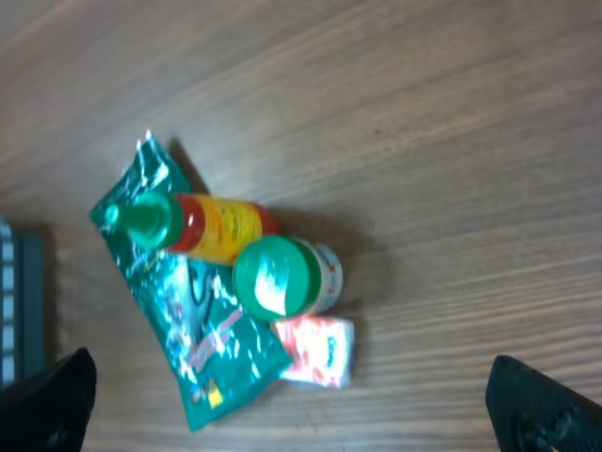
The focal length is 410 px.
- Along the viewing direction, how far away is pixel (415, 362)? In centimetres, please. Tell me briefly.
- From where the picture was taken, pixel (415, 362) is about 33.8 centimetres away.
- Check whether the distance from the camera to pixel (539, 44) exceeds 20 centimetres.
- yes
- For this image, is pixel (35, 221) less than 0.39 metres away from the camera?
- no
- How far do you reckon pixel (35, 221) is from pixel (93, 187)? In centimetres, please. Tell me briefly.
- As the crow flies, pixel (35, 221) to pixel (93, 187) is 11.9 centimetres.
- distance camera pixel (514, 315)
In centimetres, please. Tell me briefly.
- The distance between the lens and pixel (514, 315) is 31.4 centimetres.
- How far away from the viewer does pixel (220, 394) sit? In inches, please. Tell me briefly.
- The estimated depth of pixel (220, 394) from the camera is 14.7 inches.
